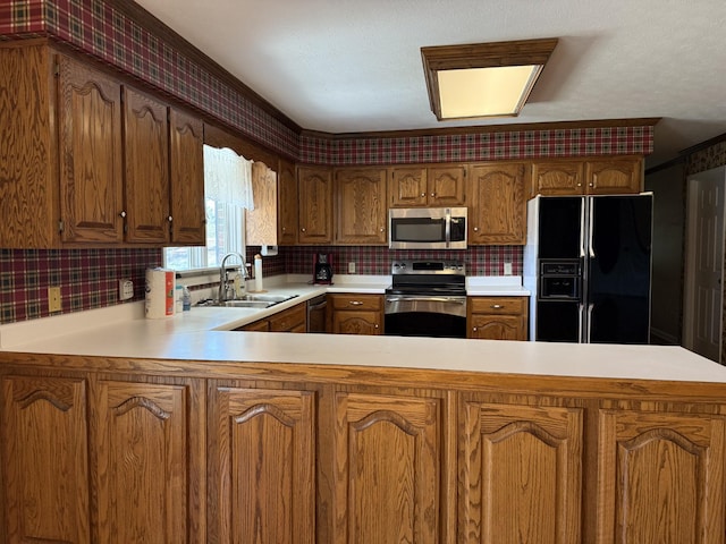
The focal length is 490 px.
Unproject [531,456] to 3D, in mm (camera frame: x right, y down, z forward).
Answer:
(503, 551, 1455)

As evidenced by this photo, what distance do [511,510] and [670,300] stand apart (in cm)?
573

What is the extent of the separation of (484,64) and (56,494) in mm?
2684

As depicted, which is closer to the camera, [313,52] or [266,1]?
[266,1]

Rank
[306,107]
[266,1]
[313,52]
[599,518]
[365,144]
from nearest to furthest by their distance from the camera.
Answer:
[599,518] → [266,1] → [313,52] → [306,107] → [365,144]

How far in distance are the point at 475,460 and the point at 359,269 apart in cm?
351

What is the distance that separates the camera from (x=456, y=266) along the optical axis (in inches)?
183

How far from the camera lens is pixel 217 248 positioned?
145 inches

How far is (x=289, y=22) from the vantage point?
2275 mm

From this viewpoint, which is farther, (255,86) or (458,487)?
(255,86)

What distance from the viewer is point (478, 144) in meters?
4.34

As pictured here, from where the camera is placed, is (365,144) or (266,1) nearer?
(266,1)

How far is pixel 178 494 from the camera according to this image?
1.67m

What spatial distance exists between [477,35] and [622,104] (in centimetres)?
176

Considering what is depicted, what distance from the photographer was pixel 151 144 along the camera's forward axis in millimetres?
2262

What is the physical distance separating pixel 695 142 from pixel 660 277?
218 centimetres

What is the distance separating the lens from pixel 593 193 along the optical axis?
415cm

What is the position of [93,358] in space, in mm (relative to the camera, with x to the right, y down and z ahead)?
(-936, 301, 1692)

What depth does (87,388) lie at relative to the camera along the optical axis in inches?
67.4

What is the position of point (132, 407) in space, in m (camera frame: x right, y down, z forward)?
(-0.80, 0.47, 1.69)

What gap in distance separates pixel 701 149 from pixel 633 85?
8.62 ft

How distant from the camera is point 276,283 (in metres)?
4.76

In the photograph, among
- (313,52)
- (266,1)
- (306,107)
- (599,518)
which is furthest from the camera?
(306,107)
